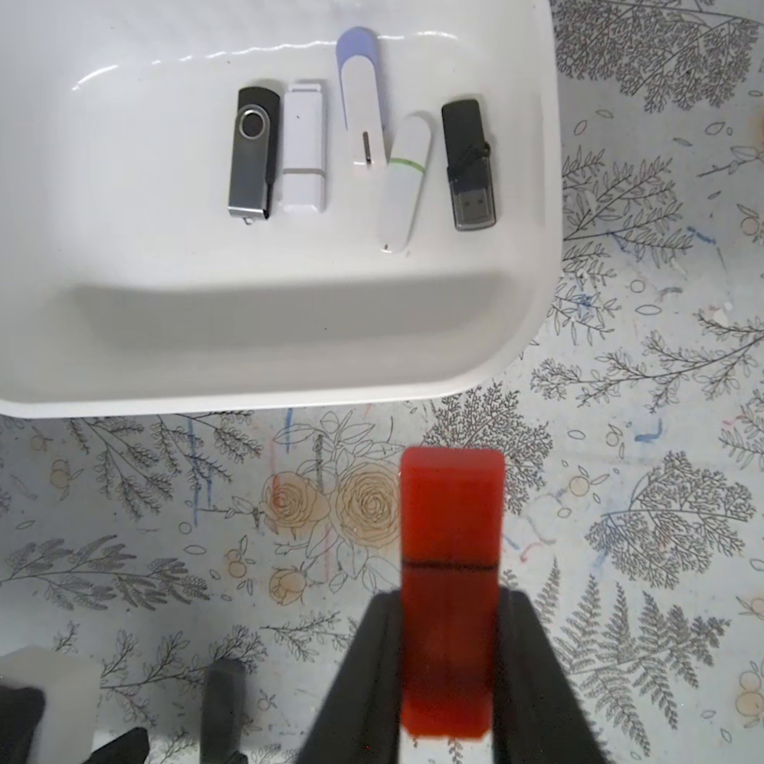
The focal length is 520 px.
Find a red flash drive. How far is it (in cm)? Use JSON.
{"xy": [452, 483], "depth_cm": 8.0}
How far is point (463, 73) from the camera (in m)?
0.239
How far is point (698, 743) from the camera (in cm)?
24.2
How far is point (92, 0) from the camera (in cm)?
21.3
